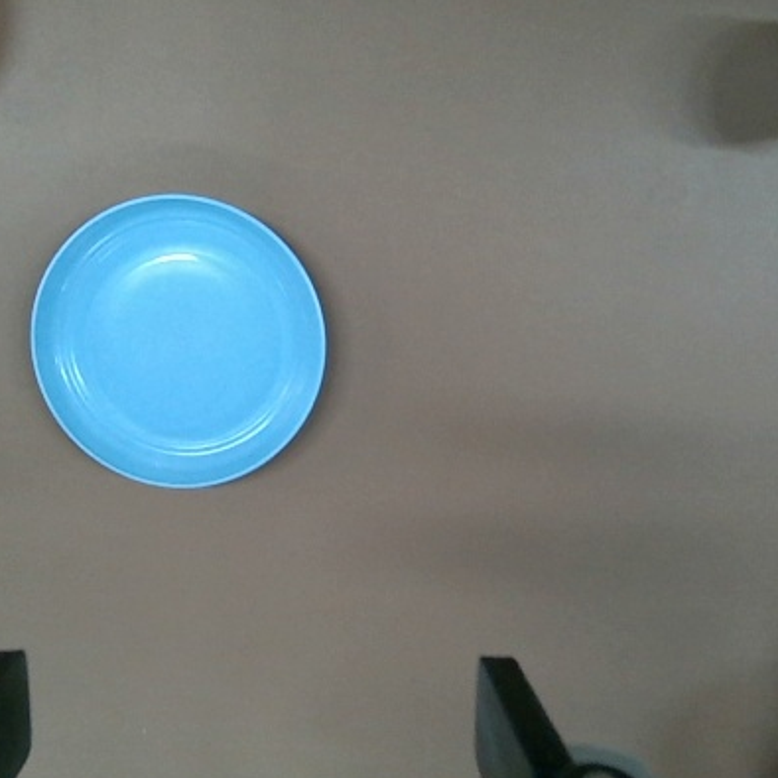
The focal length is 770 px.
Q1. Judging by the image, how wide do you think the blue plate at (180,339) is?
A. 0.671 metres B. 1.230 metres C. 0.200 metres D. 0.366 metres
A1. C.

